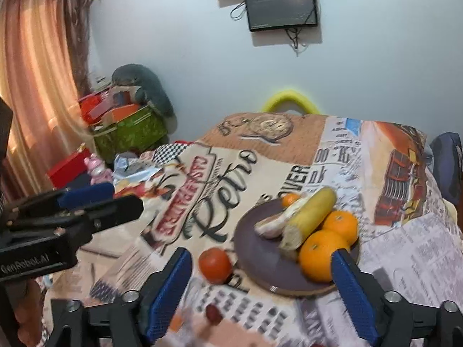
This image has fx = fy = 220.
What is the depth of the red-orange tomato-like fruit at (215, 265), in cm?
30.5
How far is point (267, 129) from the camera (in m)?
0.614
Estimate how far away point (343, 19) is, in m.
0.866
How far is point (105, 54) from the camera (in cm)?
129.1
